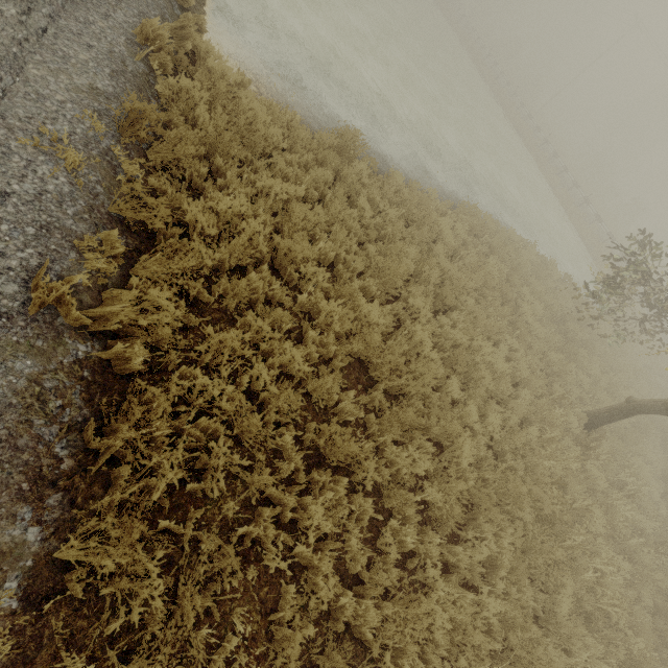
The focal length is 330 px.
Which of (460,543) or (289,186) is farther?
(289,186)

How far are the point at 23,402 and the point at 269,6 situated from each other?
1401cm

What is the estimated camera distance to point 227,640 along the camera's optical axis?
298 cm

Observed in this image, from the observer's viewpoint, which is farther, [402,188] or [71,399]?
[402,188]

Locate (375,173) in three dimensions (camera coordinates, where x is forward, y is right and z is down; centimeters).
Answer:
(871, 108, -418)

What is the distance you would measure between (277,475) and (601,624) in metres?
6.33

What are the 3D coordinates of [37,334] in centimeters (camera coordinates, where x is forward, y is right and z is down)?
(282, -250, 0)

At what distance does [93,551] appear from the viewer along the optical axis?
2.53 meters

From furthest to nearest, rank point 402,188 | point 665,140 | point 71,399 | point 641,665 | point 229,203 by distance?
point 665,140 → point 402,188 → point 641,665 → point 229,203 → point 71,399

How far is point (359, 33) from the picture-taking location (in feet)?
53.6

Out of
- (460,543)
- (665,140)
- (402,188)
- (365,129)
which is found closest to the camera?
(460,543)

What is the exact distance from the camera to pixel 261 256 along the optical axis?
5.14 m

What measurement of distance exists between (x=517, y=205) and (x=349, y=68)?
439 inches

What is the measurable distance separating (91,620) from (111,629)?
11.2 inches

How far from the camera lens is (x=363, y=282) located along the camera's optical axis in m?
6.15

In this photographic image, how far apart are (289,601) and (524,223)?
18.6 metres

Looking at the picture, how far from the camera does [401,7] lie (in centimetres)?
2714

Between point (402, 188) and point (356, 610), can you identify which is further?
point (402, 188)

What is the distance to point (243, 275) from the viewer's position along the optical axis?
5.00m

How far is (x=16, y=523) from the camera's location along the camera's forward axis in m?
2.35
